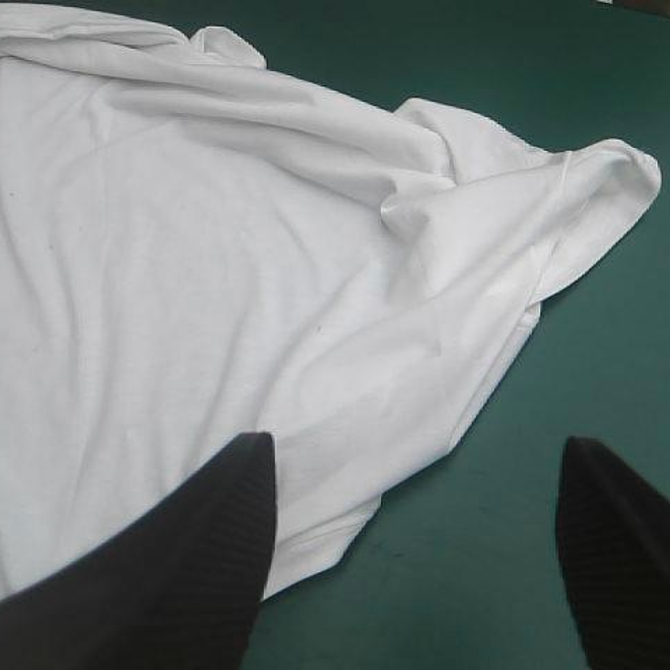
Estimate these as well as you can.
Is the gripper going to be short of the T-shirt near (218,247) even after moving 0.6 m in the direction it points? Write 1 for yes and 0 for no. 0
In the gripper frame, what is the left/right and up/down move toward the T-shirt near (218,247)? Move the gripper 0.140 m left and 0.066 m down.
